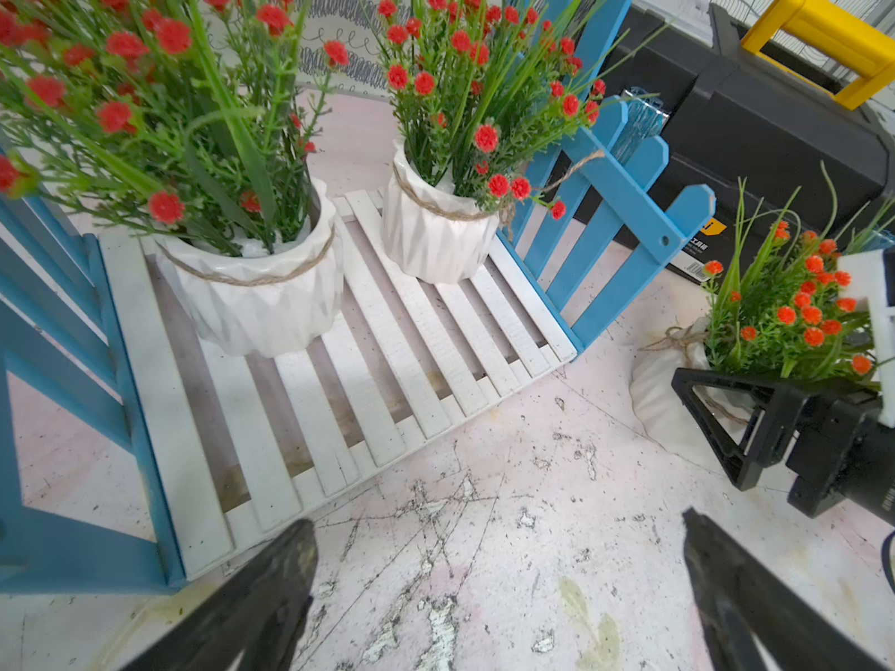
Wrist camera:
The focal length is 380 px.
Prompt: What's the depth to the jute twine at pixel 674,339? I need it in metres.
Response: 0.308 metres

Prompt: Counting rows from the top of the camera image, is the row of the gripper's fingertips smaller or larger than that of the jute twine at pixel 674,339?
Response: larger

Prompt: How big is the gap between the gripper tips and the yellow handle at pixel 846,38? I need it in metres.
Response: 0.449 metres

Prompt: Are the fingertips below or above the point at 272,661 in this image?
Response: above

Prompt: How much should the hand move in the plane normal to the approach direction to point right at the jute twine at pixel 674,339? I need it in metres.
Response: 0.141 metres right, 0.059 metres down

